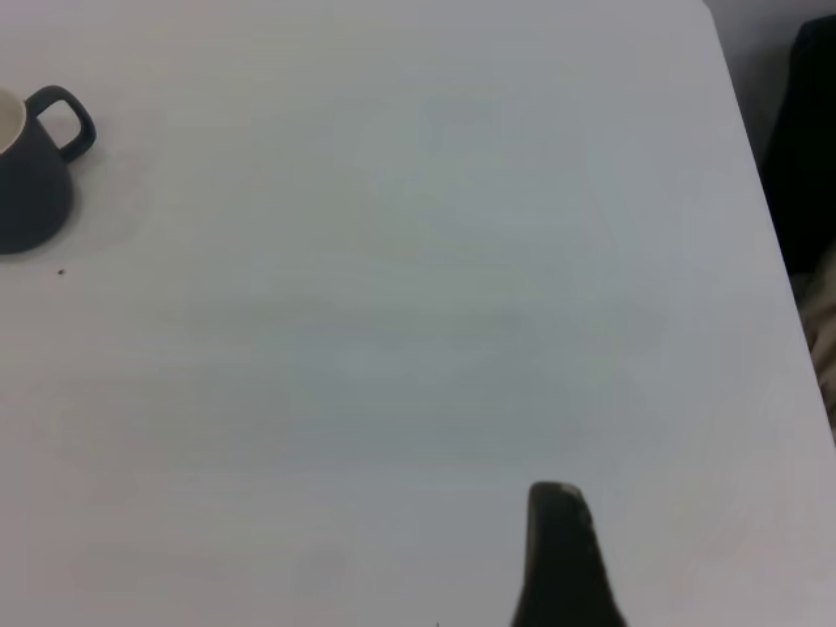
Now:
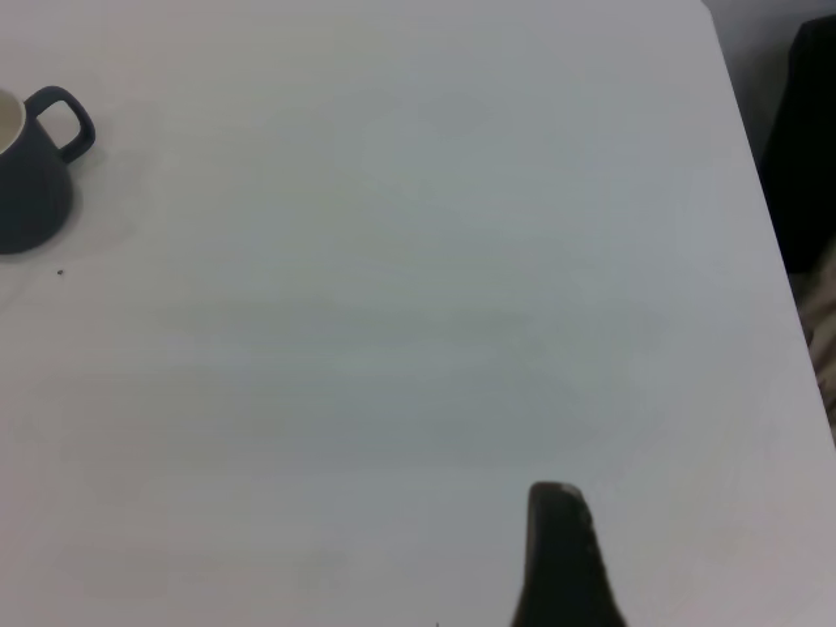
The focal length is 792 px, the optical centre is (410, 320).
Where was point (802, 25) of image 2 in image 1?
[803, 26]
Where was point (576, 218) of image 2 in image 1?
[577, 219]
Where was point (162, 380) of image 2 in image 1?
[162, 380]
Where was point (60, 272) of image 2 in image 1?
[61, 272]
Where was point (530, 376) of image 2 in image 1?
[530, 377]
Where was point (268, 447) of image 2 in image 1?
[268, 447]
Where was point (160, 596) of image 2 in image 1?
[159, 595]
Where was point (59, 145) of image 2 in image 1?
[59, 145]
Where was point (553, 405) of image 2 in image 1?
[553, 405]
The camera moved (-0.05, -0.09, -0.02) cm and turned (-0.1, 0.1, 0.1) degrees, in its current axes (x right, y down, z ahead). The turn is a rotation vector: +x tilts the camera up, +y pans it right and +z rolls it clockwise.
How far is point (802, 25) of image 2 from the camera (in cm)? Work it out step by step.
Same point in image 1: (803, 26)
Lens distortion: small
Corrected for the turn = (803, 26) rotated by (0.1, -0.1, -0.1) degrees = (801, 24)
Shift in x = 801 - 802 = -1 px, too small to triangulate
Estimated depth: about 80.9 cm
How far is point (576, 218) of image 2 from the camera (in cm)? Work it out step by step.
Same point in image 1: (577, 219)
Lens distortion: small
Corrected for the turn = (577, 219) rotated by (0.1, -0.1, -0.1) degrees = (575, 217)
Shift in x = 575 - 576 = -1 px, too small to triangulate
Estimated depth: about 57.3 cm
